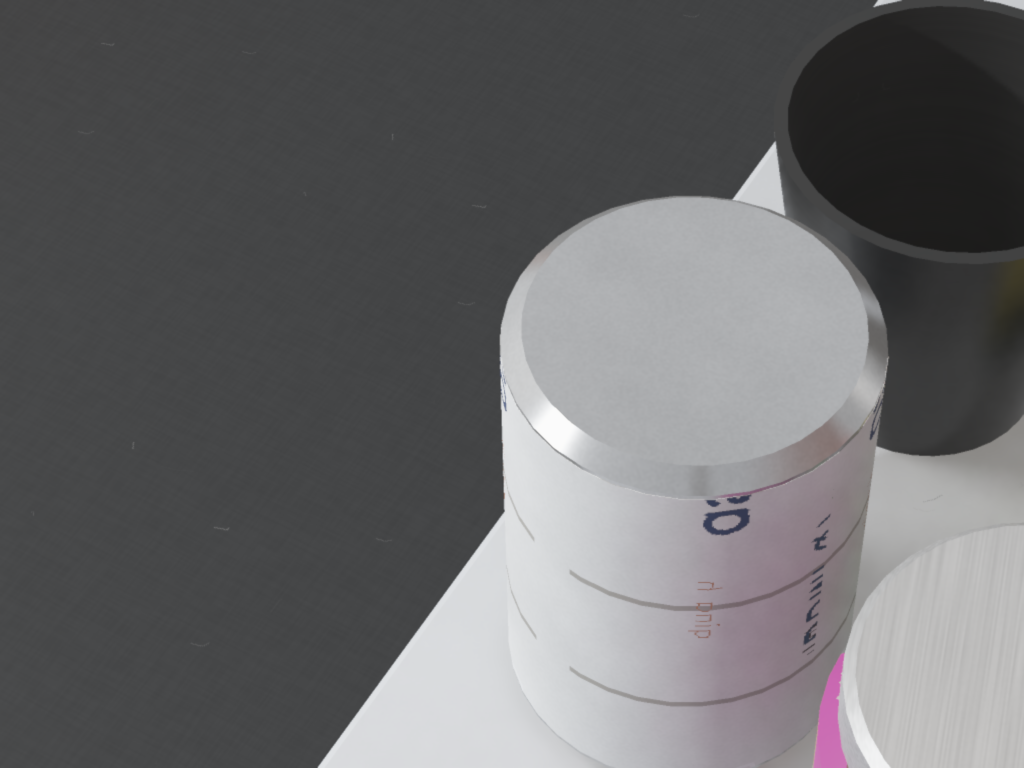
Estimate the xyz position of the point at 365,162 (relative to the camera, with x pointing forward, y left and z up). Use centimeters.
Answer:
(176.5, 8.9, 13.4)

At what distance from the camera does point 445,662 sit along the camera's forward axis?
2.092ft

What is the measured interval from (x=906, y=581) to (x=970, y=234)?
0.204 m

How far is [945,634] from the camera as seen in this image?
0.493m

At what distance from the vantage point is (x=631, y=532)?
0.546m

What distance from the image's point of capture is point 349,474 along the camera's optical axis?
161.9cm

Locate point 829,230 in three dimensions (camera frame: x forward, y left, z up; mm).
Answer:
(611, -67, 32)

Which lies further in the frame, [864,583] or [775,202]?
[775,202]

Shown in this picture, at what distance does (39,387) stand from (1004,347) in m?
1.096

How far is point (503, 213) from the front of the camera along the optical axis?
173.7 centimetres

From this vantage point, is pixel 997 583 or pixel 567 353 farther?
pixel 567 353

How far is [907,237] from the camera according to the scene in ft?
2.268

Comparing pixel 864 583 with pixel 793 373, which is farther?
pixel 864 583

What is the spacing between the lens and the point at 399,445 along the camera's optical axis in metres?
1.631

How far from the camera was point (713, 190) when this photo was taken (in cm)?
174.6

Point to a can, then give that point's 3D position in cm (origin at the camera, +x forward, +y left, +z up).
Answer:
(686,478), at (53.3, -3.2, -1.7)

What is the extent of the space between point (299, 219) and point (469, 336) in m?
0.137

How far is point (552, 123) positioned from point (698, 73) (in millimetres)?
100
